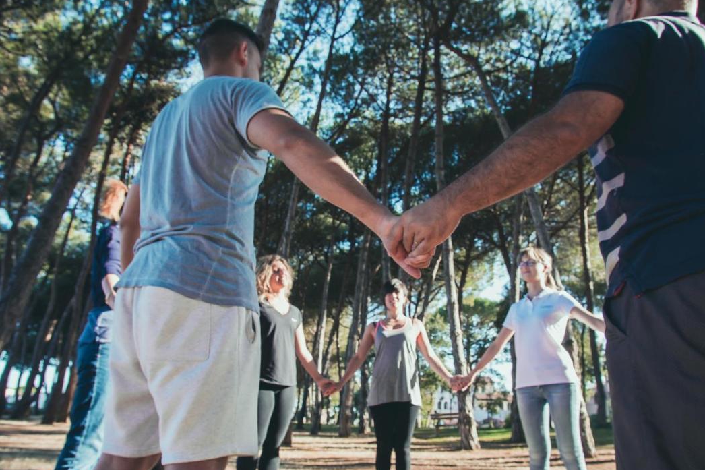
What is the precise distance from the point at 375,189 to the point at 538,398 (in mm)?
15490

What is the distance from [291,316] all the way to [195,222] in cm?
310

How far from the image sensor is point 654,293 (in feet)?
4.19

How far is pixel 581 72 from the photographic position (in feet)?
4.70

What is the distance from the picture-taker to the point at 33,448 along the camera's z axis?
28.1 ft

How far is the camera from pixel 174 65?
46.7 ft

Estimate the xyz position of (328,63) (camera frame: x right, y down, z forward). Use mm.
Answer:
(-682, -4779, 15228)

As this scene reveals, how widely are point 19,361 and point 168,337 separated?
126 feet

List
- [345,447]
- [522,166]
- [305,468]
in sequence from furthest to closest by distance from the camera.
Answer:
[345,447]
[305,468]
[522,166]

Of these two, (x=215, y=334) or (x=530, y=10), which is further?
(x=530, y=10)

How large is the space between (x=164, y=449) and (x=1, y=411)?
21.7 metres

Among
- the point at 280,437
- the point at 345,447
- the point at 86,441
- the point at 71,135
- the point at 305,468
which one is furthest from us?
the point at 71,135

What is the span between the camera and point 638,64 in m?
1.42

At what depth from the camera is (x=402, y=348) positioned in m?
4.62

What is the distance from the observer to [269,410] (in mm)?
4083

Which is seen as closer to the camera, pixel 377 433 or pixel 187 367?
pixel 187 367

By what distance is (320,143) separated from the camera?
143cm

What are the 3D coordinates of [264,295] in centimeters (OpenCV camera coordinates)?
(-74, 51, 451)

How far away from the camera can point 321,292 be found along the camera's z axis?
1045 inches

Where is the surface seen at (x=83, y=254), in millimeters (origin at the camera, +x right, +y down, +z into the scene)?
(-12810, 932, 25204)

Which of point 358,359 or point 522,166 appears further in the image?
point 358,359

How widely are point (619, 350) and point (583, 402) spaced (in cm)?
911

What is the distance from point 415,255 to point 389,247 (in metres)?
0.07
